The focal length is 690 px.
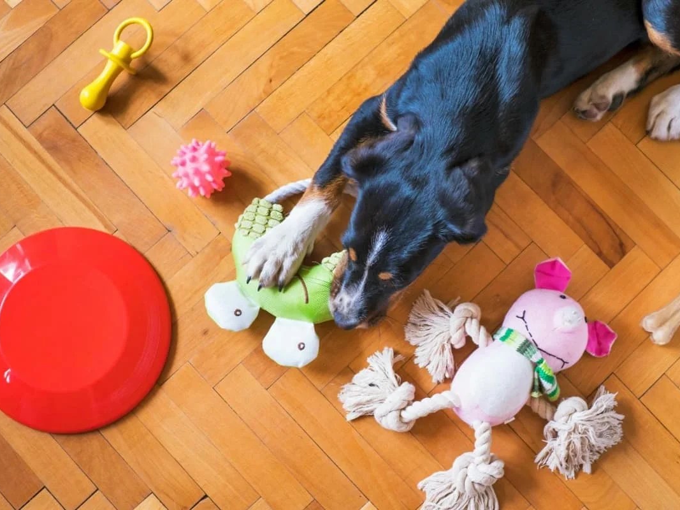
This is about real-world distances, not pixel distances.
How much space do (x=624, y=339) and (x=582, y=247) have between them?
326 mm

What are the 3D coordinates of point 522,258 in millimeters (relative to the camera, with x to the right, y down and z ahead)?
(593, 11, 2218)

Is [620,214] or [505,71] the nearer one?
[505,71]

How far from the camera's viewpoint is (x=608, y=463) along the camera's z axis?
216cm

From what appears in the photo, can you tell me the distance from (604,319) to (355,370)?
32.6 inches

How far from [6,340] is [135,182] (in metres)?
0.61

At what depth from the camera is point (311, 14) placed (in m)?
2.28

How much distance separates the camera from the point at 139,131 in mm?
2233

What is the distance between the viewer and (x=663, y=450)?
2179mm

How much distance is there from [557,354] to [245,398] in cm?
95

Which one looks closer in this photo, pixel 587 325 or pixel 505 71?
pixel 505 71

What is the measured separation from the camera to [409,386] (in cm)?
207

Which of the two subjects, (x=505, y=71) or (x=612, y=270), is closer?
(x=505, y=71)

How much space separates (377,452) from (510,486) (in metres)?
0.43

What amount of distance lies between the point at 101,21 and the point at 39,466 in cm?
142

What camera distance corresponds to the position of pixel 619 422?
6.92 feet

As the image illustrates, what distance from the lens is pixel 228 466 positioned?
6.99 ft

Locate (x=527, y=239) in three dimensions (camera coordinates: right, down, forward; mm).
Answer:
(609, -51, 2225)

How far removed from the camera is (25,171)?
2222mm

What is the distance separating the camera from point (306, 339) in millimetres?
2034

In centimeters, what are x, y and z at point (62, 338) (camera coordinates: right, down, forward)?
(-83, 25, 208)
